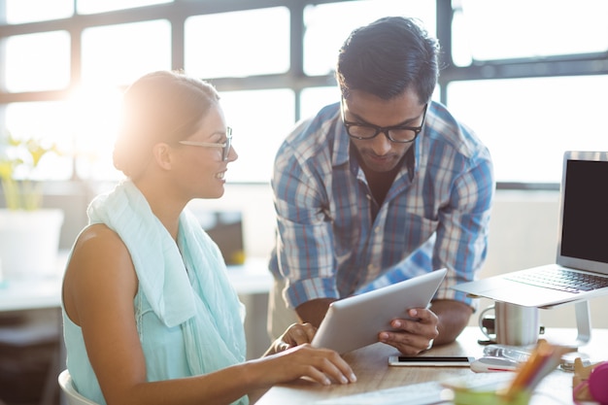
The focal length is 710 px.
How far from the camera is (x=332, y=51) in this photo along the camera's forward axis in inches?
153

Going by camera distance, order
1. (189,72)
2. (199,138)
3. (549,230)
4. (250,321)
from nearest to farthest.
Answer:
(199,138) → (549,230) → (250,321) → (189,72)

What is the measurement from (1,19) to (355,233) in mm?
3994

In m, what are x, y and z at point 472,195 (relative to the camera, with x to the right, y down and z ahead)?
(0.43, -0.02, 1.81)

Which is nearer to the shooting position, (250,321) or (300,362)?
(300,362)

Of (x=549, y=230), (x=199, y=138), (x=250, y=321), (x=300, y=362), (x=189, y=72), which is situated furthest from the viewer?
(x=189, y=72)

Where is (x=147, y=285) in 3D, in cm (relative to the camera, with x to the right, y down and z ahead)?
(-31, 16, 141)

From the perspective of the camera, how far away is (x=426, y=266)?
2135 millimetres

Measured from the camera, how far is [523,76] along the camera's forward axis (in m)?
3.30

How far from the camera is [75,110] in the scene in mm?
4664

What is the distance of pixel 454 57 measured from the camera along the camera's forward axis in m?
3.46

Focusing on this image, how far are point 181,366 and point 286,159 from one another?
654mm

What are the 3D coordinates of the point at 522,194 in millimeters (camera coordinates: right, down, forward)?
(1036, -37, 3355)

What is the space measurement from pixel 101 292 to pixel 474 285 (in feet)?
2.49

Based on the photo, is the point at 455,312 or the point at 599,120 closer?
the point at 455,312

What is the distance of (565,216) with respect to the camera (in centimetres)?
158

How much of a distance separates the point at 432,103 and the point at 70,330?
1.12 meters

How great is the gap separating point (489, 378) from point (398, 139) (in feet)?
2.19

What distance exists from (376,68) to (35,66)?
3.98 metres

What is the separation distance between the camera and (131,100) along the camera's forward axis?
1521 millimetres

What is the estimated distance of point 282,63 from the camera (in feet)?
13.3

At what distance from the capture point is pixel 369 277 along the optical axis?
2.03 meters

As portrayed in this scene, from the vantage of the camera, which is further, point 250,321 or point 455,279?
point 250,321
